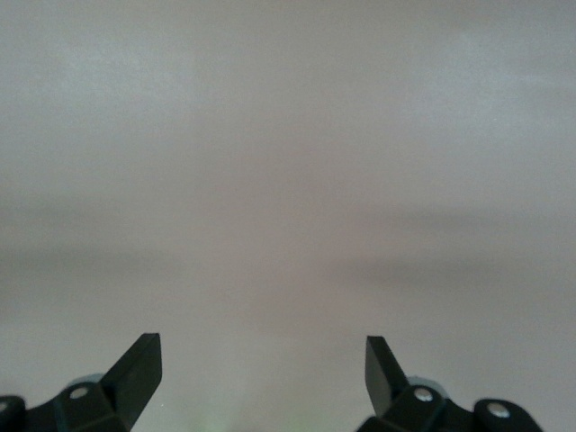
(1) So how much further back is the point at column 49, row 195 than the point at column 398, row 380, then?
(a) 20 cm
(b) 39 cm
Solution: b
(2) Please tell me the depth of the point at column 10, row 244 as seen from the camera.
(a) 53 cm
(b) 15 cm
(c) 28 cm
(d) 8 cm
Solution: a
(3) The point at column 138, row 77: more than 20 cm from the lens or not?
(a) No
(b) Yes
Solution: b
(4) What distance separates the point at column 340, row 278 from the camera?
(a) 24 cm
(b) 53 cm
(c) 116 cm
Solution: b
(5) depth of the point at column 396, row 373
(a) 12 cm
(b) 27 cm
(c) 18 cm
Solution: a
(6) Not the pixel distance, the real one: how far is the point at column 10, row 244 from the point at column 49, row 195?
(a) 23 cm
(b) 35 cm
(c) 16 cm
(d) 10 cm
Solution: d
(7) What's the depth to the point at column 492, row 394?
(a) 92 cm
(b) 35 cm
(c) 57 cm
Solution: c
